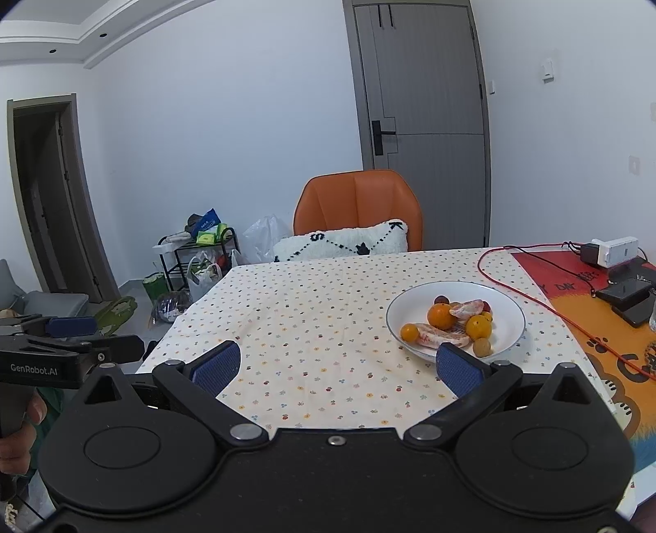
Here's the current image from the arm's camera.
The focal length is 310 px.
[INFO] point (348, 19) camera range: 5.1 feet
[INFO] point-to-point distance point (568, 103)–point (496, 210): 3.6 feet
[INFO] camera range to point (496, 210): 6.2 feet
[INFO] larger camera distance point (568, 103) or point (408, 103): point (408, 103)
